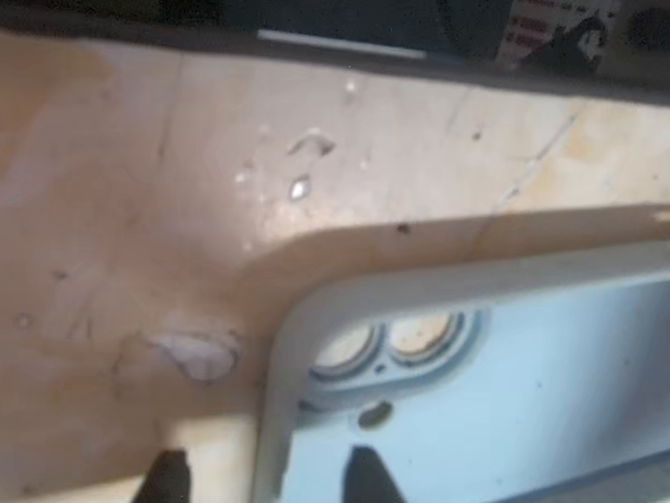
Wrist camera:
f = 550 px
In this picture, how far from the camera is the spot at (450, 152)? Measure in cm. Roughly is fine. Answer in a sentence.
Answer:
It's roughly 10 centimeters from the lens.
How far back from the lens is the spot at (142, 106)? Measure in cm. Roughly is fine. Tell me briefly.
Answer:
Estimated at 7 centimeters.
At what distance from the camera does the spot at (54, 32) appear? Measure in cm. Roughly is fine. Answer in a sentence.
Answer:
That's 6 centimeters.
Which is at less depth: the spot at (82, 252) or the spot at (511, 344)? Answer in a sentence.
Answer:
The nearer one is the spot at (82, 252).
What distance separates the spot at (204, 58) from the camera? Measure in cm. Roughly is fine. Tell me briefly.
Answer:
Somewhere near 7 centimeters.
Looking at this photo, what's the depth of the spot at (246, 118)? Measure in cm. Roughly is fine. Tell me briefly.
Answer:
Approximately 8 centimeters.
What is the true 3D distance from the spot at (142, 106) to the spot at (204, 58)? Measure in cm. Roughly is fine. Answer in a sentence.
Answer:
I get 1 centimeter.
